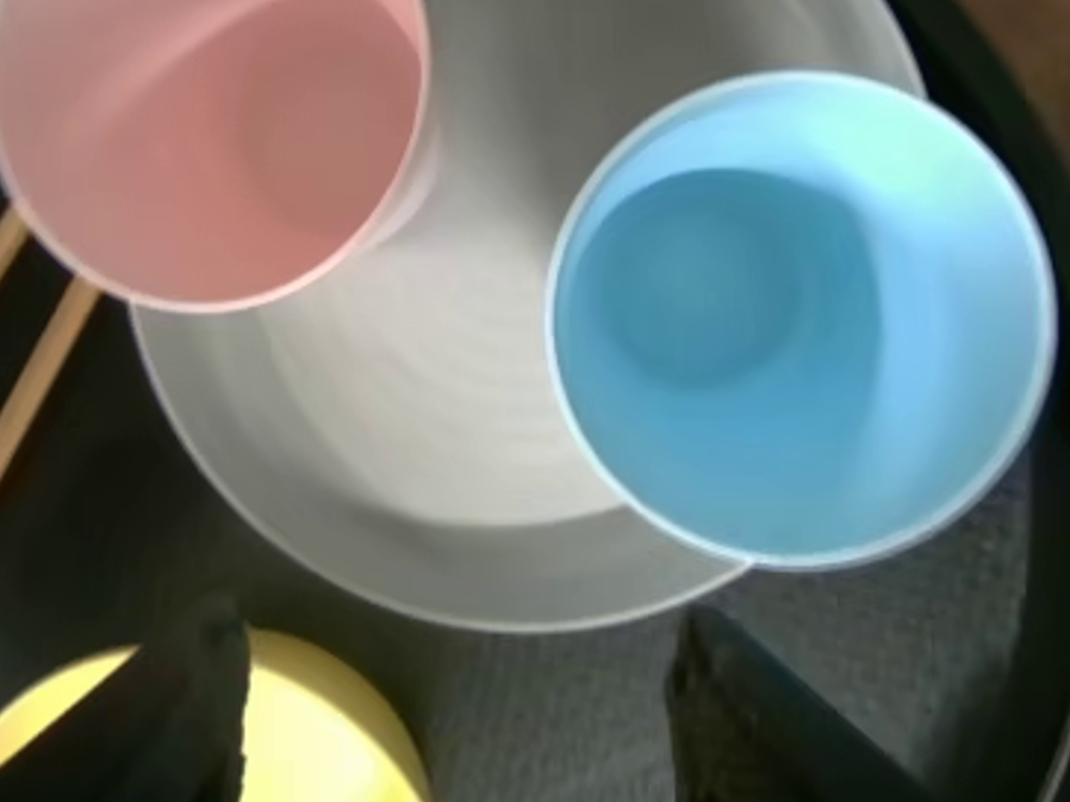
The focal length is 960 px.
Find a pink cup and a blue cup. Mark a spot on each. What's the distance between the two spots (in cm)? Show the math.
Pink cup: at (207, 19), depth ≈ 20.2 cm
Blue cup: at (803, 296), depth ≈ 22.6 cm
Difference in the image plane ≈ 14.7 cm
Depth difference = 22.6 − 20.2 = 2.4 cm
Straight-line distance = √(difference in the image plane² + depth difference²) = √(14.7² + 2.4²) = 14.9 cm
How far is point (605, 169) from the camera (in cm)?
15.0
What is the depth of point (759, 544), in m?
0.152
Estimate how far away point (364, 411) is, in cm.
24.2
